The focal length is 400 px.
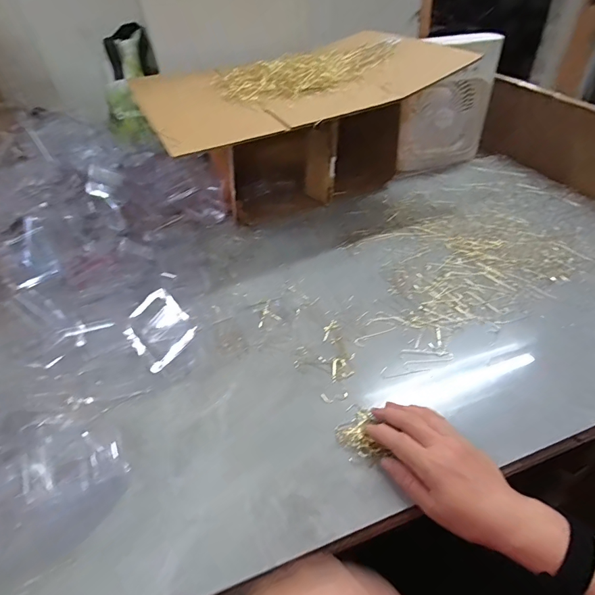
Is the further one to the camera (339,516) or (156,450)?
(156,450)

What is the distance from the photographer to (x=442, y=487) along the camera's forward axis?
0.356 meters

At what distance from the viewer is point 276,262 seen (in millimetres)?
681

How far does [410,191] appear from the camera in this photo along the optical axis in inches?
33.70

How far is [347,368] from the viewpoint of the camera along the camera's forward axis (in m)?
0.502

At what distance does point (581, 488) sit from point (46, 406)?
2.085ft

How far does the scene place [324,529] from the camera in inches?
14.60

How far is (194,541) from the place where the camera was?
1.190 feet

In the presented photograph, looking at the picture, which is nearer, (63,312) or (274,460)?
(274,460)

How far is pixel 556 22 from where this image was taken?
5.206 ft

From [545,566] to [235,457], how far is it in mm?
291

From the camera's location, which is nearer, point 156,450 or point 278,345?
point 156,450

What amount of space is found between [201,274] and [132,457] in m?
0.308

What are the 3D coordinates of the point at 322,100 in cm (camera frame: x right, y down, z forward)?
(4.1, -32.2, 65.1)

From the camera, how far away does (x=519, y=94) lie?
0.864m

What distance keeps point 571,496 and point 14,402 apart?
2.221 ft

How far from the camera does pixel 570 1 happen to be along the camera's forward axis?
58.05 inches

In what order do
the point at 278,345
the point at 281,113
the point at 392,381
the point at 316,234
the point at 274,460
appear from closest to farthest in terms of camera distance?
the point at 274,460 → the point at 392,381 → the point at 278,345 → the point at 281,113 → the point at 316,234

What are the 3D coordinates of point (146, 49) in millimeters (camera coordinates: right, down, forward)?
(-328, -537, 864)

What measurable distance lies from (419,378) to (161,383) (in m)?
0.316

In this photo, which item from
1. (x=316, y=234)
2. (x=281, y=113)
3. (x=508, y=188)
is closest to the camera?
(x=281, y=113)

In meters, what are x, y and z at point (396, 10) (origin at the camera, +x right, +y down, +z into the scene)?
(0.278, -0.804, 1.117)

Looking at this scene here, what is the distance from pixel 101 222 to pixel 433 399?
585 mm
